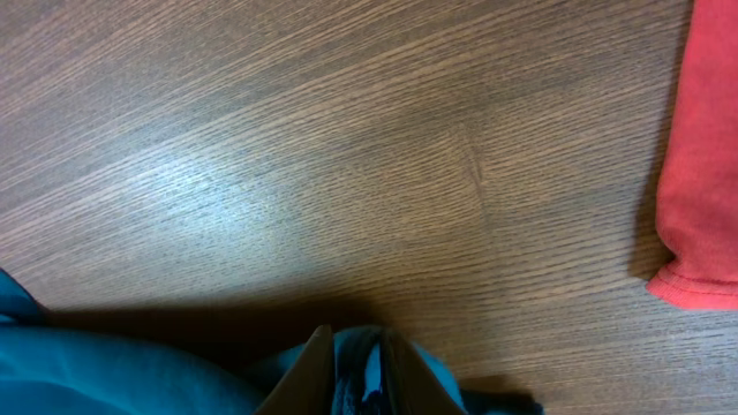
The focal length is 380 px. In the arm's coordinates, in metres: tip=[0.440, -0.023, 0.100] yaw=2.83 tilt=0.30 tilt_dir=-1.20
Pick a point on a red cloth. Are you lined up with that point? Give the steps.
Red cloth: at (695, 283)
Where the gripper would land: (406, 232)
Error right in the picture ~ 0.129 m
Error up in the picture ~ -0.011 m
Picture right, in the arm's axes = (cos(yaw), sin(yaw)) = (cos(2.83), sin(2.83)) = (-0.952, 0.307)
Picture up, in the arm's axes = (-sin(yaw), cos(yaw)) = (-0.307, -0.952)
Move = error right * picture right + error up * picture up = 0.129 * (-0.952, 0.307) + (-0.011) * (-0.307, -0.952) = (-0.119, 0.050) m
Target = tip + move = (0.440, -0.023) + (-0.119, 0.050) = (0.321, 0.027) m
Length of the move = sqrt((-0.119)**2 + 0.050**2) = 0.129 m
Lined up (within 0.02 m)? 0.129 >= 0.02, so no
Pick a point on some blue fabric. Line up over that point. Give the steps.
Blue fabric: at (73, 372)
Where the gripper would land: (406, 232)
Error right in the picture ~ -0.210 m
Error up in the picture ~ -0.101 m
Picture right, in the arm's axes = (cos(yaw), sin(yaw)) = (cos(2.83), sin(2.83)) = (-0.952, 0.307)
Picture up, in the arm's axes = (-sin(yaw), cos(yaw)) = (-0.307, -0.952)
Move = error right * picture right + error up * picture up = -0.210 * (-0.952, 0.307) + (-0.101) * (-0.307, -0.952) = (0.231, 0.032) m
Target = tip + move = (0.440, -0.023) + (0.231, 0.032) = (0.671, 0.009) m
Length of the move = sqrt(0.231**2 + 0.032**2) = 0.233 m
Lined up before moving (within 0.02 m)? 0.233 >= 0.02, so no
